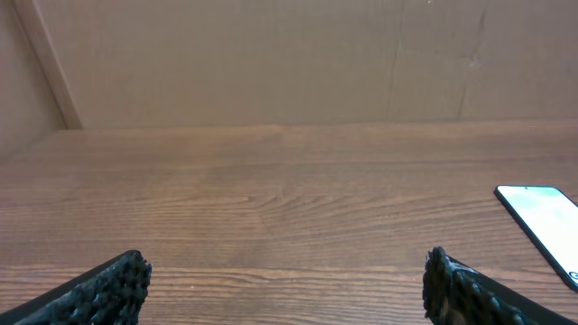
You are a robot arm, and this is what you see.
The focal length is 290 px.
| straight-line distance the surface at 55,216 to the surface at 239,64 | 15.3 inches |
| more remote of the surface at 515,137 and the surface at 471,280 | the surface at 515,137 |
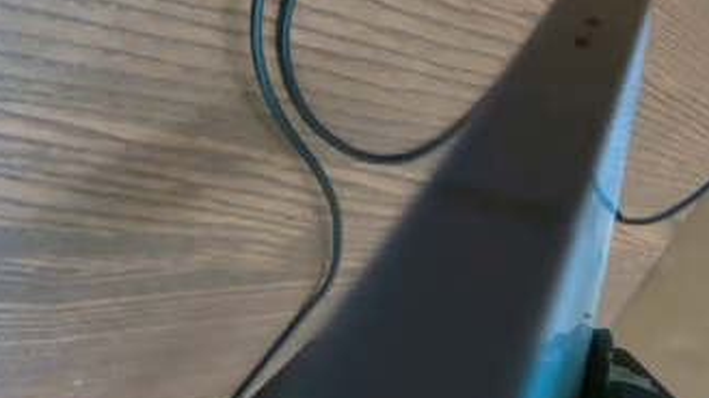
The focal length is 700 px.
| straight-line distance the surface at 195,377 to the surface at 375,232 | 5.0 inches |
